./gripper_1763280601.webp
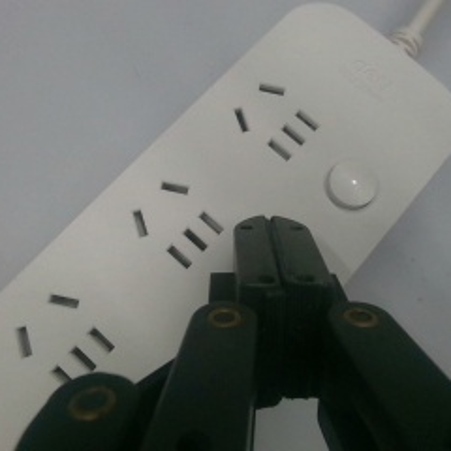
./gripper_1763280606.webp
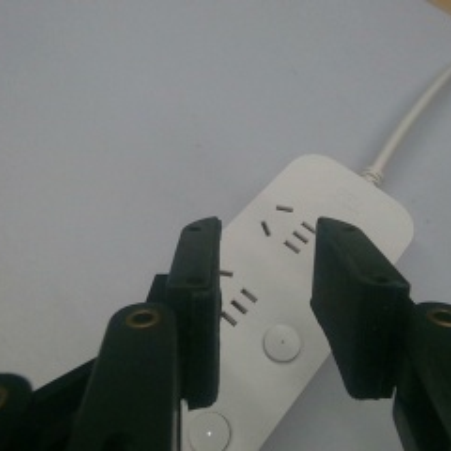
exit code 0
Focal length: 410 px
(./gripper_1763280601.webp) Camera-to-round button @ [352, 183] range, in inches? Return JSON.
{"result_in": 4.6}
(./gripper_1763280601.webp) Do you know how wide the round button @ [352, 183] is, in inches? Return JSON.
{"result_in": 0.6}
